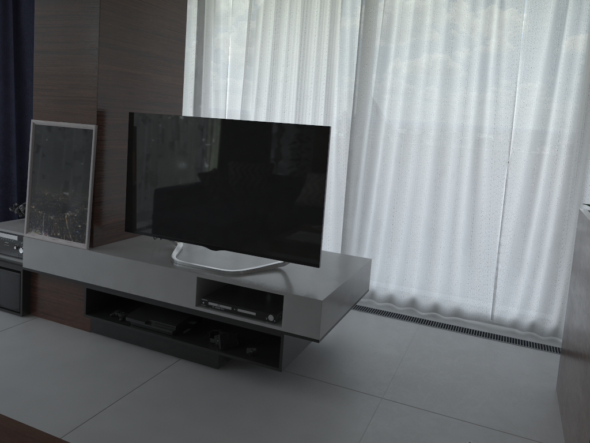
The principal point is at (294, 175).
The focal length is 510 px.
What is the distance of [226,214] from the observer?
8.93 ft

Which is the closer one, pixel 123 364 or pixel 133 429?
pixel 133 429

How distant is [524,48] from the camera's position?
330 cm

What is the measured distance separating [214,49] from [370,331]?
8.30 ft

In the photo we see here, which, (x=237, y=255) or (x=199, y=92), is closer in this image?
(x=237, y=255)

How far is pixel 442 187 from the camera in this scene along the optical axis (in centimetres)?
355

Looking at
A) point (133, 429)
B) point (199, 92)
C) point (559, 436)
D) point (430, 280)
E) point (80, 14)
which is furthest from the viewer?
point (199, 92)

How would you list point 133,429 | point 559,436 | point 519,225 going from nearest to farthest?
1. point 133,429
2. point 559,436
3. point 519,225

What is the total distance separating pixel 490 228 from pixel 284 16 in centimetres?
221

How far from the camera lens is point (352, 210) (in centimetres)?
385

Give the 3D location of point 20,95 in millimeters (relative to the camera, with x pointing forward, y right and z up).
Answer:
(4257, -2296, 673)

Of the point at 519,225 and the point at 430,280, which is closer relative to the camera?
the point at 519,225

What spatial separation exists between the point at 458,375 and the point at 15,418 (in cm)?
215

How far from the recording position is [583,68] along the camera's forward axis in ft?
10.5

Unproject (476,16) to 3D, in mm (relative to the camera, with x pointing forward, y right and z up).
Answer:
(3392, 1208, 1062)

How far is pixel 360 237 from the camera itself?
3795mm

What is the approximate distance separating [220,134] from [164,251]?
0.79 meters

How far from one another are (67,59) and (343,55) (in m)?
1.90

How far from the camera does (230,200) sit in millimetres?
2707

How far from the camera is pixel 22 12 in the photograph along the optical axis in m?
4.15

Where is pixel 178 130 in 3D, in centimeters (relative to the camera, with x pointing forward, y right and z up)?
(281, -64, 25)

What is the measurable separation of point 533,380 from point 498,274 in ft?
2.73

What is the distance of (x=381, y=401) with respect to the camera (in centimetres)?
244
